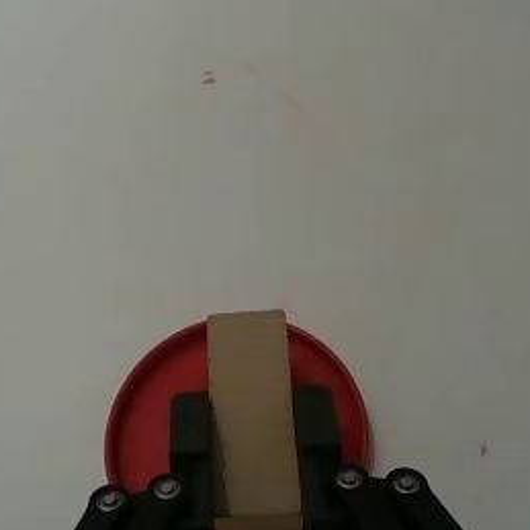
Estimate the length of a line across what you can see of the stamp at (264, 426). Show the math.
Actual span: about 1.6 cm
Edges: (216, 430), (293, 425)
Span in the image = sqrt((293 - 216)^2 + (430 - 425)^2) = 77 px
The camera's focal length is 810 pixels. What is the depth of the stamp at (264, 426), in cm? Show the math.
Depth = focal length * actual span / span in the image = 810 * 1.6 / 77 = 16.8 cm
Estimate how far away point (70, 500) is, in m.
0.215
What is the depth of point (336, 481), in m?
0.153
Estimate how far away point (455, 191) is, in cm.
24.6
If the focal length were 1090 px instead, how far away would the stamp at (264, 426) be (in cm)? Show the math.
Depth = focal length * actual span / span in the image = 1090 * 1.6 / 77 = 22.6 cm
